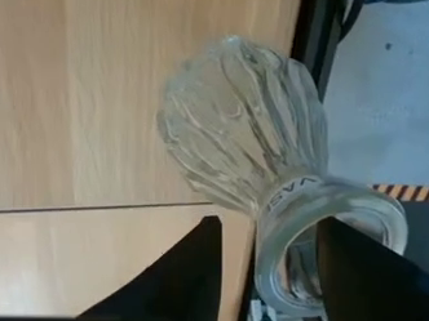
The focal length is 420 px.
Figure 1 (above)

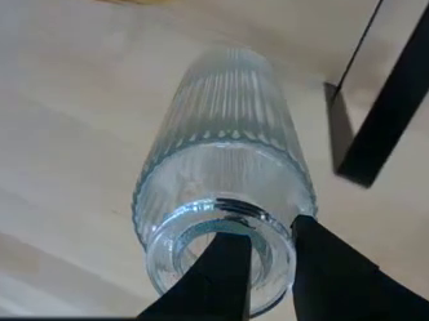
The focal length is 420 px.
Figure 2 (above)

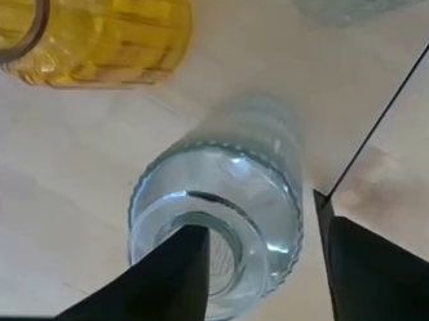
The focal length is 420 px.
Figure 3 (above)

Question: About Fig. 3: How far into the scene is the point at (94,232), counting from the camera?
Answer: Estimated at 0.311 m.

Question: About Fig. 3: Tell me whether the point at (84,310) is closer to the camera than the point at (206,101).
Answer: yes

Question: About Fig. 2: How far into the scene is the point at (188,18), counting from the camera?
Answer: Approximately 0.291 m.

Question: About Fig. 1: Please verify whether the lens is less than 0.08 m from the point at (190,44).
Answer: no

